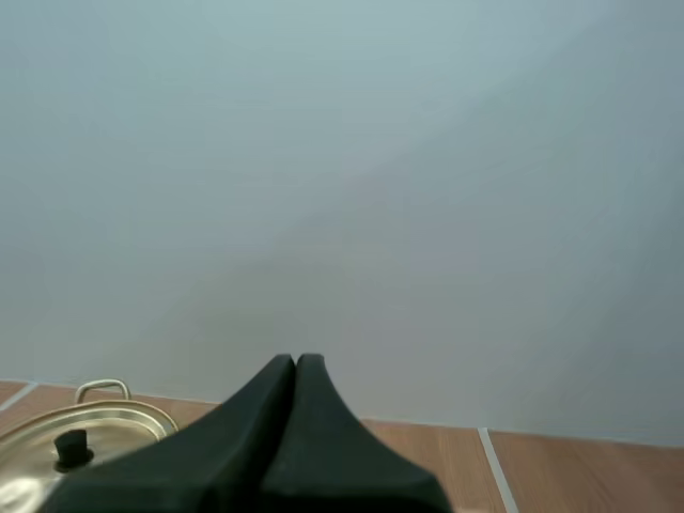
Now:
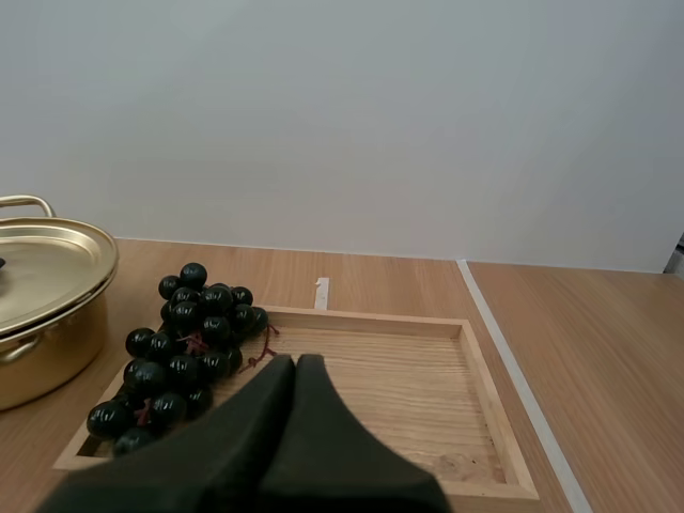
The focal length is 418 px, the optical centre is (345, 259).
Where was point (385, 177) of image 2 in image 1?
[409, 355]
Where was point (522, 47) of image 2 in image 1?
[522, 255]
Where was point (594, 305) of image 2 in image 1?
[615, 486]
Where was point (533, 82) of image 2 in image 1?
[535, 281]
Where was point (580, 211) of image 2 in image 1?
[592, 386]
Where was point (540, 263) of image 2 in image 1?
[559, 432]
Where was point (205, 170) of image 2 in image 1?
[253, 345]
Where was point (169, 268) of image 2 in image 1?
hidden
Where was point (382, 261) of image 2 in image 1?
[407, 428]
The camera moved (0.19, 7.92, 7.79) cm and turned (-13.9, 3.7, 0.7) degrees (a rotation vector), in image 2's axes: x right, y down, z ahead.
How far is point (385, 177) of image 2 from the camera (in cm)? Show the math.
Match in image 1: (409, 355)
Lens distortion: small
Without the rotation = (409, 355) rotated by (13.9, -3.7, -0.7) degrees = (381, 251)
Disparity in y = 251 - 177 = 74 px
Pixels from centre = 251 - 259 = -8 px
Depth = (focal length * move down - pixels from centre * move ahead) / disparity = (418 * 7.92 - (-8) * 7.79) / 74 = (3310.56 - (-62.32)) / 74 = 3372.88 / 74 = 45.6 cm
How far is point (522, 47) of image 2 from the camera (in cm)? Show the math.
Match in image 1: (522, 255)
Lens distortion: small
Without the rotation = (522, 255) rotated by (13.9, -3.7, -0.7) degrees = (495, 151)
Disparity in y = 151 - 47 = 104 px
Pixels from centre = 151 - 259 = -108 px
Depth = (focal length * move down - pixels from centre * move ahead) / disparity = (418 * 7.92 - (-108) * 7.79) / 104 = (3310.56 - (-841.32)) / 104 = 4151.88 / 104 = 39.9 cm
